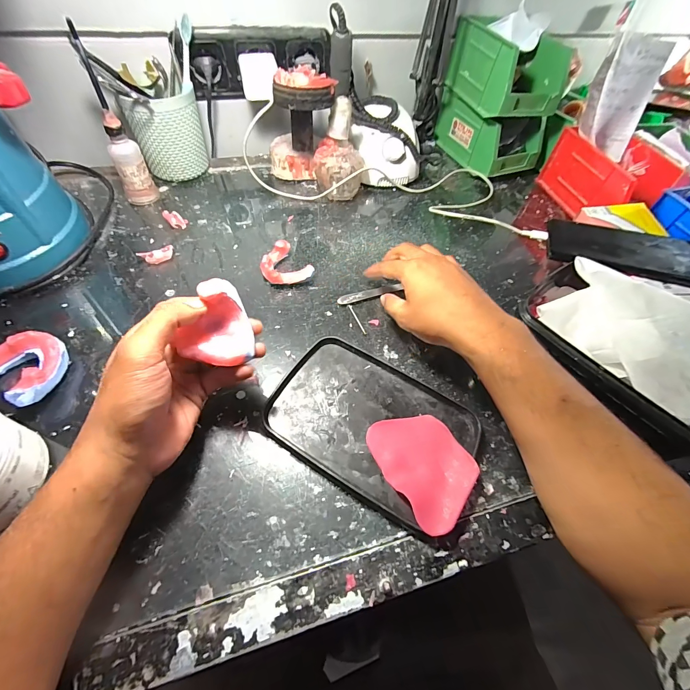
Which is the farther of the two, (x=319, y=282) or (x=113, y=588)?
(x=319, y=282)

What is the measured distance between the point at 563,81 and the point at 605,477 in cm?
53.8

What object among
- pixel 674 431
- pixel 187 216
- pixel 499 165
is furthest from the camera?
pixel 499 165

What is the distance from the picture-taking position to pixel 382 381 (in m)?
0.332

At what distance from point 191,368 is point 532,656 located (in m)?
0.528

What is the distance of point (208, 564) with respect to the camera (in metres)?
0.243

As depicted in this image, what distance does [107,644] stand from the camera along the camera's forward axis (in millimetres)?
216

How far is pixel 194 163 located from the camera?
500 mm

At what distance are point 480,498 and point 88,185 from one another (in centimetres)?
63.8

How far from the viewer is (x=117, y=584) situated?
0.757ft

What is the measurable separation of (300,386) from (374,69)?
53.3cm

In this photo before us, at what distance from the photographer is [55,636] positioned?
18.8cm

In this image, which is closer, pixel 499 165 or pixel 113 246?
pixel 113 246

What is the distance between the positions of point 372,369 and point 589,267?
8.99 inches

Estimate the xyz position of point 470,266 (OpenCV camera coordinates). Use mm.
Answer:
(167, -105, 447)

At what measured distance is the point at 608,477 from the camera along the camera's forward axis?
0.231 meters

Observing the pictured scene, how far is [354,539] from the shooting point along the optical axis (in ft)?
0.842

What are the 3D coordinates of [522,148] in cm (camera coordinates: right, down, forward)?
(29.5, -32.6, 55.8)

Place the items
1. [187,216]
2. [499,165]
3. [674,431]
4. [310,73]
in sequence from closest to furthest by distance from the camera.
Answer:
[674,431] → [310,73] → [187,216] → [499,165]

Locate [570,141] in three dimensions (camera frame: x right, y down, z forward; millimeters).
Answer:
(340, -308, 506)

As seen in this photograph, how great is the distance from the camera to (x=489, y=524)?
270 millimetres

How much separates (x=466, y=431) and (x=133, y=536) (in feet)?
0.921

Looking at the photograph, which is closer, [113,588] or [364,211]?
[113,588]
